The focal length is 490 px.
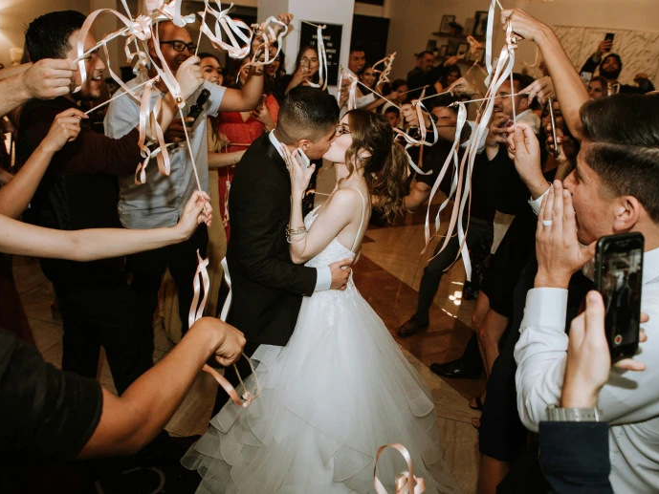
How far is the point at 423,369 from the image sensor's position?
3353mm

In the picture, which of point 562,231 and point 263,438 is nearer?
point 562,231

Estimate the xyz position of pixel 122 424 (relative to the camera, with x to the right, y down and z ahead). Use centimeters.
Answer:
(-40, 34, 94)

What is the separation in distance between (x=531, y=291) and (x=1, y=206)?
1738 mm

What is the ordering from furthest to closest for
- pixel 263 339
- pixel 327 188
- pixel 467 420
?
1. pixel 327 188
2. pixel 467 420
3. pixel 263 339

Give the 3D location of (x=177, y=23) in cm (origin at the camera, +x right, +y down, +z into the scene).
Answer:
(-49, -72, 158)

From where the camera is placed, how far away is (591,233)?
1.32 m

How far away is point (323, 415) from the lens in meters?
1.96

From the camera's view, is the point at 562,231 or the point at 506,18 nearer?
the point at 562,231

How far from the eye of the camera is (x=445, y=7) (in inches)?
420

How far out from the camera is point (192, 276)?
2.95m

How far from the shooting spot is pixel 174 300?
3.35 m

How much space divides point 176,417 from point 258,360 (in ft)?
2.75

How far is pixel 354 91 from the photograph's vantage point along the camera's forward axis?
3.33 m

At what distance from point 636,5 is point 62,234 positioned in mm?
8690

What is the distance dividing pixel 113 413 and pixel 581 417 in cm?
88

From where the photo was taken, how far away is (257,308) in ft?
7.02

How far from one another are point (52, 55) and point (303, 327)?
1.57m

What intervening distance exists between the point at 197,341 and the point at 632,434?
3.48 feet

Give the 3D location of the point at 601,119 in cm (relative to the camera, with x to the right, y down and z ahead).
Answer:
(67, -32, 125)

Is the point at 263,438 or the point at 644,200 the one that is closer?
the point at 644,200

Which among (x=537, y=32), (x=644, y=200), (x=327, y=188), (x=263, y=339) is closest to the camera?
(x=644, y=200)

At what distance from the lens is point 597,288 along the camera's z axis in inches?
37.0
